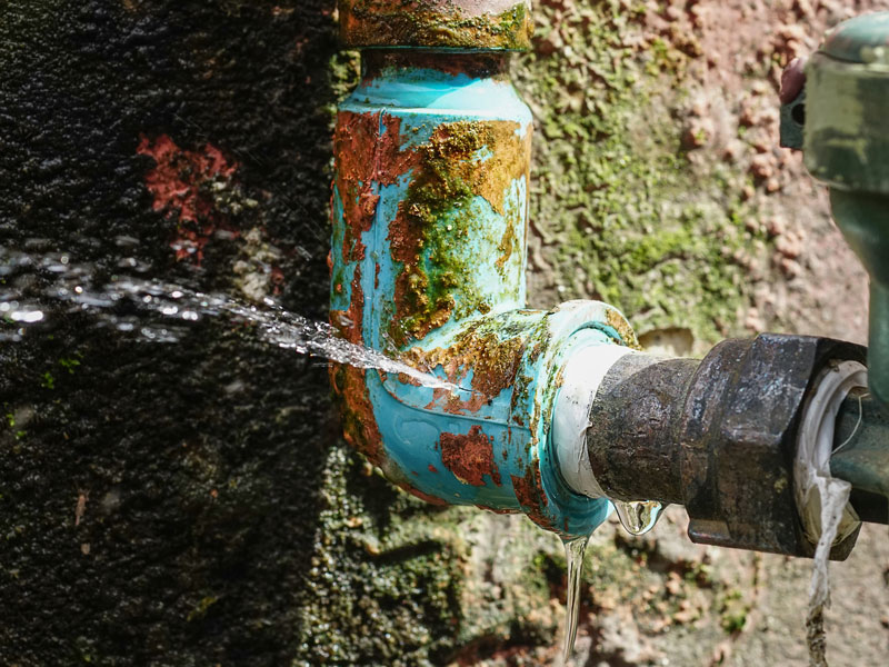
Prompt: Ignore everything else; how wide is the pipe elbow joint?
Response: 3.7 centimeters

Prompt: Estimate the true distance between the teal painted pipe at column 450, row 289 and the pipe elbow joint at column 483, row 414.
Response: 2.3 centimeters

Prompt: Whats the length of the white sealant tape at column 579, row 412
Response: 2.4 centimeters

Prompt: How long is the teal painted pipe at column 450, row 289?
Response: 8.1 centimeters

Prompt: I want to know how far the teal painted pipe at column 450, row 289 is from the camera.
Response: 27.0 centimeters

